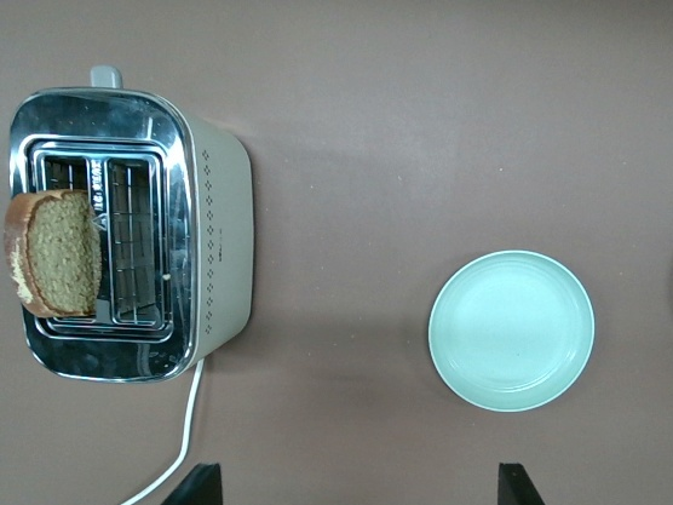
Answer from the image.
<question>sideways offset the bread slice at pixel (52, 235) vs gripper
Tell me briefly.</question>
<answer>Close to 10.2 inches left.</answer>
<question>How far do the fingertips need to slide left or right to match up with the blue plate at pixel (512, 317)? Tell me briefly.</question>
<answer>For the blue plate at pixel (512, 317): 6.2 inches right.</answer>
<question>can u tell if the toaster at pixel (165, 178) is left or right of gripper
Tell me briefly.</question>
<answer>Left, I think.</answer>
<question>How far past the fingertips, in the pointing direction, is the toaster? Tell me briefly.</question>
<answer>I'd say 9.1 inches.</answer>
<question>After a 11 inches push forward along its pointing axis, is the end effector still shy of the bread slice at pixel (52, 235)?</question>
<answer>No.</answer>
<question>Would moving the gripper 7 inches in its pointing direction leave it still before the blue plate at pixel (512, 317)?</question>
<answer>Yes.</answer>
